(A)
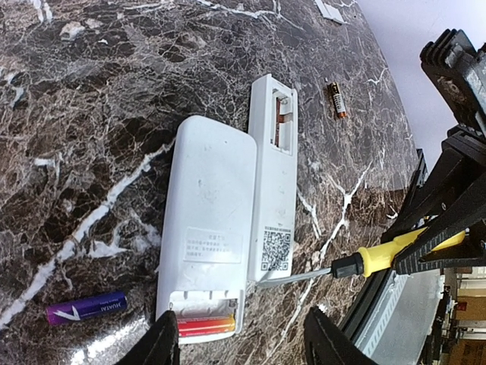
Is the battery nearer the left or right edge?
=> left
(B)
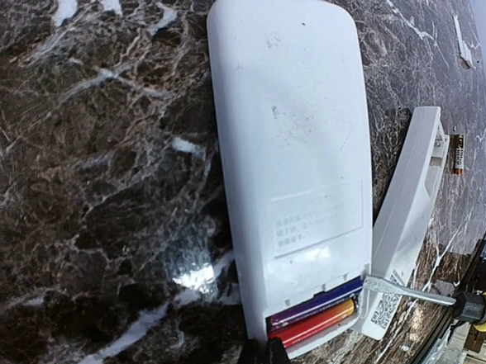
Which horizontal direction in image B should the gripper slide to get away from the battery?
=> left
